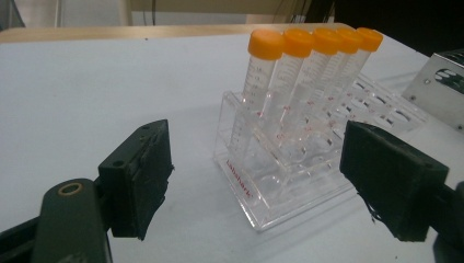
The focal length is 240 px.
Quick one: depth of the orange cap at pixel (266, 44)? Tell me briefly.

The orange cap at pixel (266, 44) has a depth from the camera of 0.137 metres.

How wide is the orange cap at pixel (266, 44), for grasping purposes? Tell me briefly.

Side to side, the width of the orange cap at pixel (266, 44) is about 0.020 metres.

